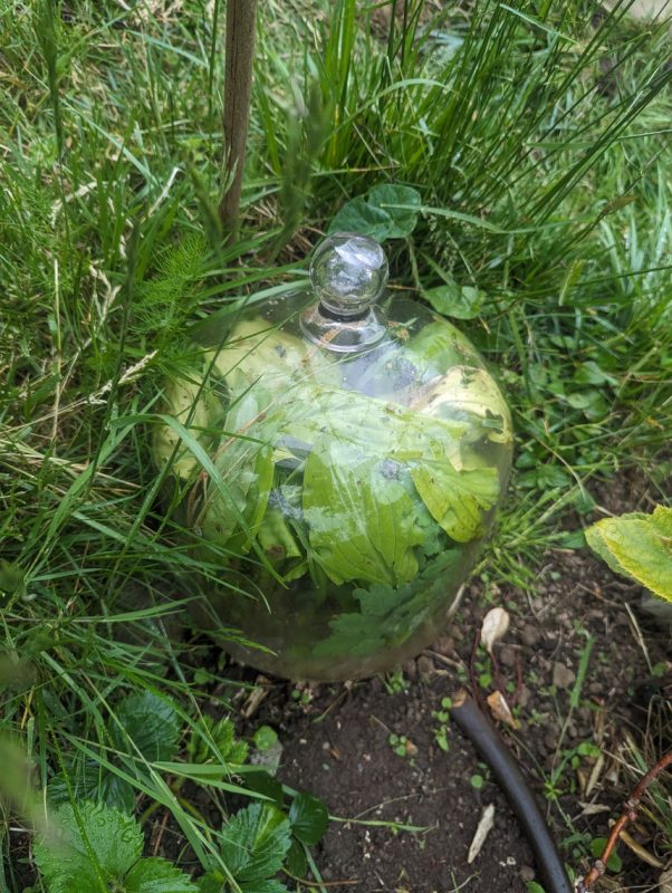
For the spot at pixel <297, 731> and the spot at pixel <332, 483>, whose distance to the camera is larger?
spot at pixel <297, 731>
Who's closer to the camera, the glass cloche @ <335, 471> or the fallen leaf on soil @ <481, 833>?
glass cloche
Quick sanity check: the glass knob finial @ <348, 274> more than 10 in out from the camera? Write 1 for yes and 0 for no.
1
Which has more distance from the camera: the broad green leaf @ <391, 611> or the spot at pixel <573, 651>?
spot at pixel <573, 651>
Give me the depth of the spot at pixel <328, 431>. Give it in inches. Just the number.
32.8
